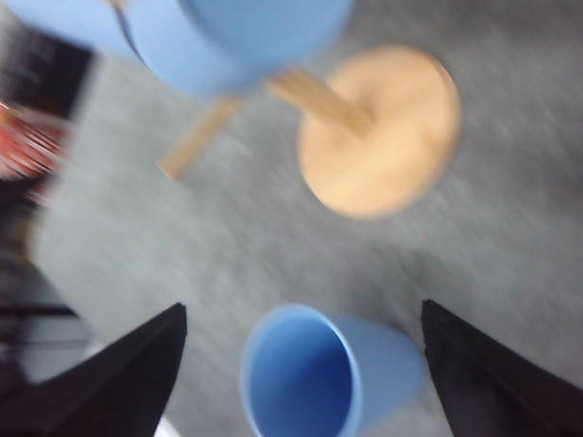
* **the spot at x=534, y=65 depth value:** 289 mm
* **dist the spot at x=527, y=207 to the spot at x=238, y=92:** 201 mm
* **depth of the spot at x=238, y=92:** 196 mm
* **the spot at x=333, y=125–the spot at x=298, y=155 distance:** 94 mm
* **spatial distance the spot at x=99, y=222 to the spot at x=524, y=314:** 607 mm
